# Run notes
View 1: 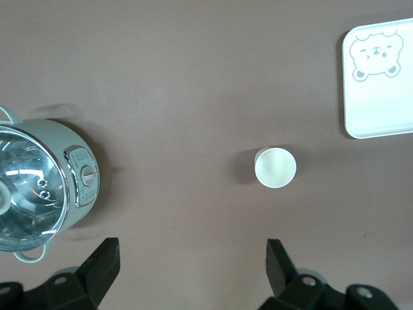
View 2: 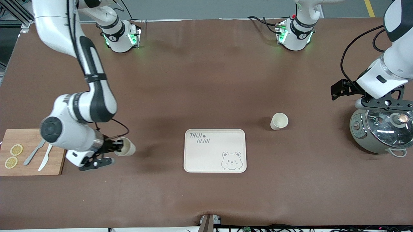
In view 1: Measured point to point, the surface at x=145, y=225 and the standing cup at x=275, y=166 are 0.333 m apart.
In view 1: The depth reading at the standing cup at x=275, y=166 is 0.502 m.
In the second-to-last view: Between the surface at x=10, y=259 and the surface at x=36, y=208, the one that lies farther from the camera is the surface at x=10, y=259.
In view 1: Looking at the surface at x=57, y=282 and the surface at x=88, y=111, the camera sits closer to the surface at x=57, y=282.
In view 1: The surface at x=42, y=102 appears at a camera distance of 0.551 m.
